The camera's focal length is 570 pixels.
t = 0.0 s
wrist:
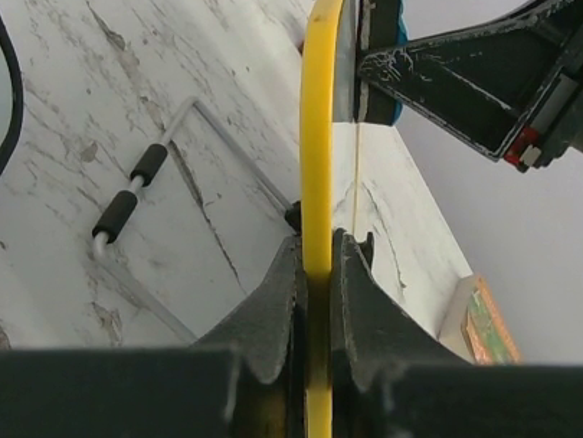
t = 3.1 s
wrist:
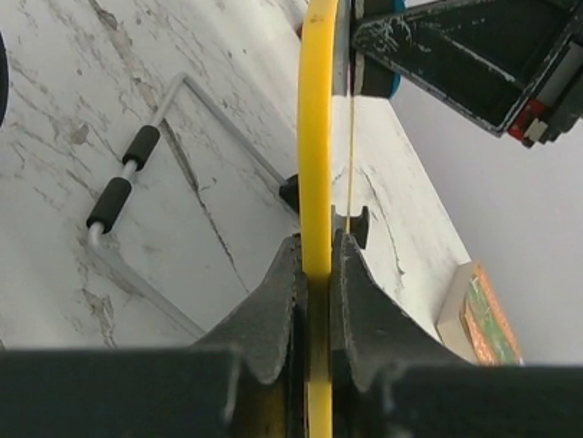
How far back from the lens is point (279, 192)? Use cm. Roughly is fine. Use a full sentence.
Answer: The distance from the camera to point (279, 192) is 38 centimeters.
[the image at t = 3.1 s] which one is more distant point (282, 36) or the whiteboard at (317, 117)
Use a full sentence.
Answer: Given point (282, 36) and the whiteboard at (317, 117), the farther one from the lens is point (282, 36).
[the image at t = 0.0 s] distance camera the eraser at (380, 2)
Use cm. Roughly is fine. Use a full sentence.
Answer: The depth of the eraser at (380, 2) is 26 centimeters.
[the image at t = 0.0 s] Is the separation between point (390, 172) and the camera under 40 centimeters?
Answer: nope
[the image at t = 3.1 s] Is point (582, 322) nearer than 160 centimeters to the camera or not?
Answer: yep
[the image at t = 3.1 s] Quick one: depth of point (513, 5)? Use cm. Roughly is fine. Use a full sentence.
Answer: Measured from the camera, point (513, 5) is 23 centimeters away.
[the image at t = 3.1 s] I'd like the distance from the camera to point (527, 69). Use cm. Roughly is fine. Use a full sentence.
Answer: Point (527, 69) lies at roughly 24 centimeters from the camera.
